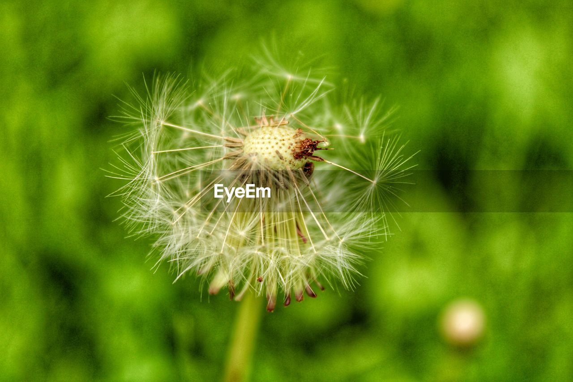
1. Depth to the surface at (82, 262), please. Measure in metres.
Looks like 0.143 m.
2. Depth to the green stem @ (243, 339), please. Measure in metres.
Looks like 0.116 m.
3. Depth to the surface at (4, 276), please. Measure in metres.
Looks like 0.142 m.
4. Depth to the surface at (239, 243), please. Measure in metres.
Looks like 0.109 m.
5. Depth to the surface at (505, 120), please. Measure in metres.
Looks like 0.149 m.
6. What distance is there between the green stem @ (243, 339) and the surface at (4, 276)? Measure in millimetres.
Best guess: 53 mm.
